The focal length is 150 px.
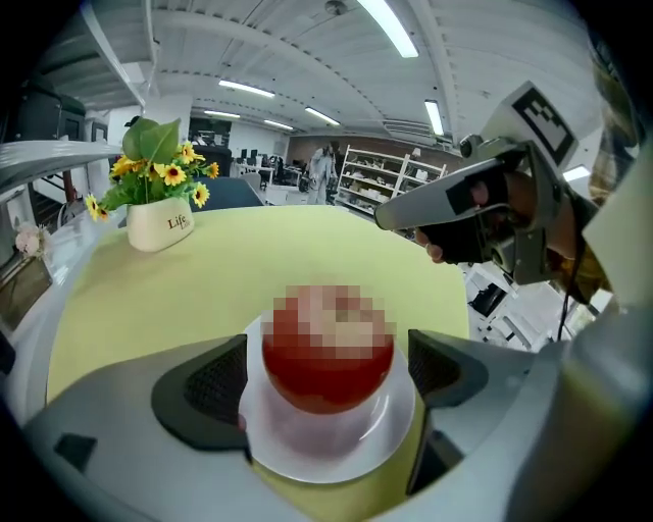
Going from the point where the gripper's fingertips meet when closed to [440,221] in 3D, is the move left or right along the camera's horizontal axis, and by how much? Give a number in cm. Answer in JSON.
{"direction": "right", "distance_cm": 7.1}

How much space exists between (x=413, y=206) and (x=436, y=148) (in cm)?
496.4

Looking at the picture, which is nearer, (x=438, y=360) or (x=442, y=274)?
(x=438, y=360)

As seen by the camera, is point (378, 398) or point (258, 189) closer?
point (378, 398)

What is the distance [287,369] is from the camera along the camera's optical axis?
2.38 inches

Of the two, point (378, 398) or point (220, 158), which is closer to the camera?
point (378, 398)

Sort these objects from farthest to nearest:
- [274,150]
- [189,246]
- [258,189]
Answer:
1. [274,150]
2. [258,189]
3. [189,246]

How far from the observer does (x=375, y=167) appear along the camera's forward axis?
13.002ft

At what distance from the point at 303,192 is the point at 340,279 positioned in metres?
3.607

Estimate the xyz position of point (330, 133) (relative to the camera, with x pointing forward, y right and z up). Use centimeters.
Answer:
(442.8, 3.6, 442.9)

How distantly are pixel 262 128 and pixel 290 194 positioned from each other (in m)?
3.902

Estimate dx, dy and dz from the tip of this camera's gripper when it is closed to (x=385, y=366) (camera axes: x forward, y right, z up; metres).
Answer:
(-0.032, 0.025, -0.009)

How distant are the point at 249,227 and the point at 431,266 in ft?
1.532

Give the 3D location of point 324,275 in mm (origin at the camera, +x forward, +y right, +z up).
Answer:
(229, -6, -22)

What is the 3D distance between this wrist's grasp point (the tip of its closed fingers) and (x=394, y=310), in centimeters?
12.1

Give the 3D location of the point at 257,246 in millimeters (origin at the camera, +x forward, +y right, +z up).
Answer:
(253, -124, 26)

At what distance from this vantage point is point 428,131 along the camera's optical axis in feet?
8.681

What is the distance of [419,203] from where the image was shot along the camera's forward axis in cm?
9.7

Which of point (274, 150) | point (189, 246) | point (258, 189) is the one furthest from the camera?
point (274, 150)

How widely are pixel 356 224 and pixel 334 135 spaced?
18.571 feet

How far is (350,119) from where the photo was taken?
3560mm

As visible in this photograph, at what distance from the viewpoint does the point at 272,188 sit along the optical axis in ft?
9.984

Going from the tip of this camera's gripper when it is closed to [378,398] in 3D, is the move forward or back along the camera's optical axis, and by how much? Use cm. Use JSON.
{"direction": "back", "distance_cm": 1.9}

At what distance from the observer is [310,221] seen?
0.435m

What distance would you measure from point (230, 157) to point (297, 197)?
276.2 cm

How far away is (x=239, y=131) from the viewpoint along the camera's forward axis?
419.0cm

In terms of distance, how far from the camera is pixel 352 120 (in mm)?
3593
